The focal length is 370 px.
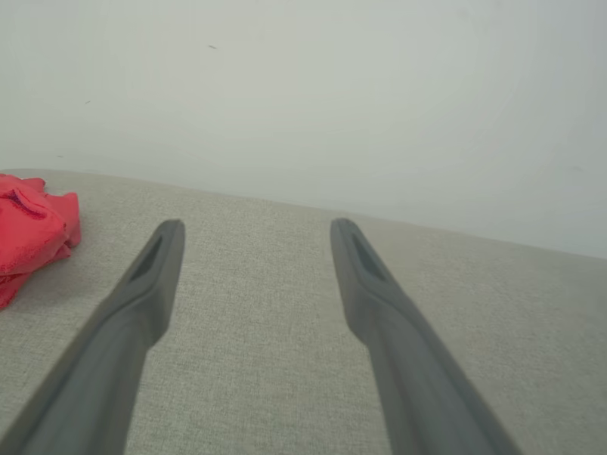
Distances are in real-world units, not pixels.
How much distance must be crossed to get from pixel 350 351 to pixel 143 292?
230 mm

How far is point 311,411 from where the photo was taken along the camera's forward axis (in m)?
0.237

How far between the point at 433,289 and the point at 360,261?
0.304 meters

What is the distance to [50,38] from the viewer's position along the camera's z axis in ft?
1.744

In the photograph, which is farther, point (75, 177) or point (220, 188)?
point (220, 188)

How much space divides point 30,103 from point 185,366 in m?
0.610

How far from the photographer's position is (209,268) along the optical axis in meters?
0.328

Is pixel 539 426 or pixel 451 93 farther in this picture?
pixel 451 93

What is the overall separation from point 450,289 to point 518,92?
1.339ft

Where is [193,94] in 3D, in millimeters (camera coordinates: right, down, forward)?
(-183, -221, 585)

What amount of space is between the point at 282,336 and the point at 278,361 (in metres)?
0.022

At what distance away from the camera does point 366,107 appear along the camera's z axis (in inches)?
23.82

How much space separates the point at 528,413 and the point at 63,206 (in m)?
0.393

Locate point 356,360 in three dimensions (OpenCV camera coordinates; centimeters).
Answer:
(3.7, 9.6, 27.6)

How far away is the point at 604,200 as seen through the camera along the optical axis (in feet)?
2.308

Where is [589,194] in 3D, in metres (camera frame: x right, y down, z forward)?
(0.515, -0.060, 0.696)

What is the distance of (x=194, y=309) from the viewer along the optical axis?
0.284m

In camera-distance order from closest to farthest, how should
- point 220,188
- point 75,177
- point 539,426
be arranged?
point 539,426 < point 75,177 < point 220,188

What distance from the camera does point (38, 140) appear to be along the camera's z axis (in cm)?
61.9

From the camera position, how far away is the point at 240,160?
64.7 centimetres

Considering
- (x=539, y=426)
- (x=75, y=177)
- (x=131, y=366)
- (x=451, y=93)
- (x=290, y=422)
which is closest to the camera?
(x=131, y=366)

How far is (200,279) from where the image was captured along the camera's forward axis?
315 millimetres

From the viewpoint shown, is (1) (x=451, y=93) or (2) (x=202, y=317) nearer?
(2) (x=202, y=317)
